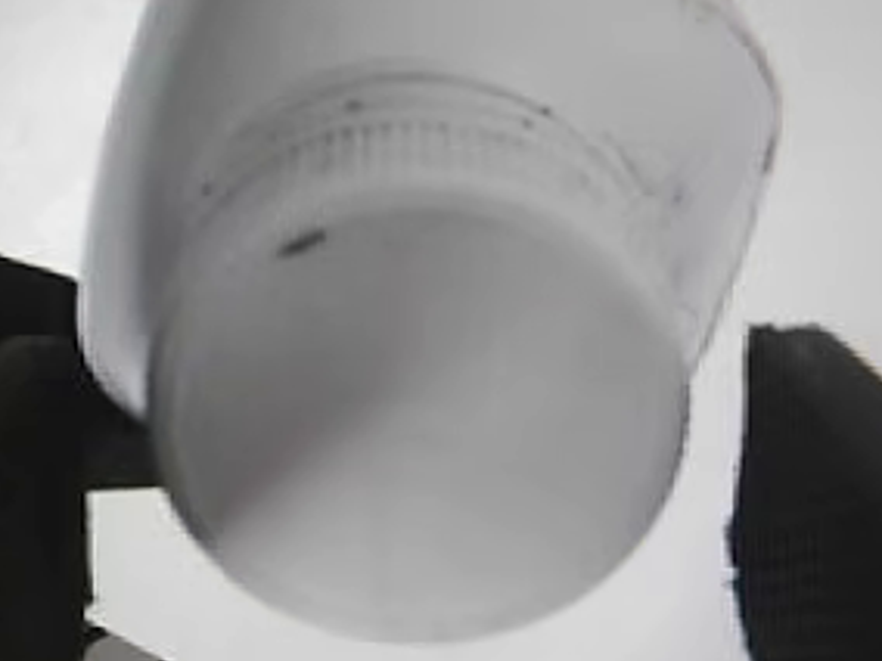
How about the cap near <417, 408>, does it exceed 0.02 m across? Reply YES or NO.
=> YES
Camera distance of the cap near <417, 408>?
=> 0.105 m
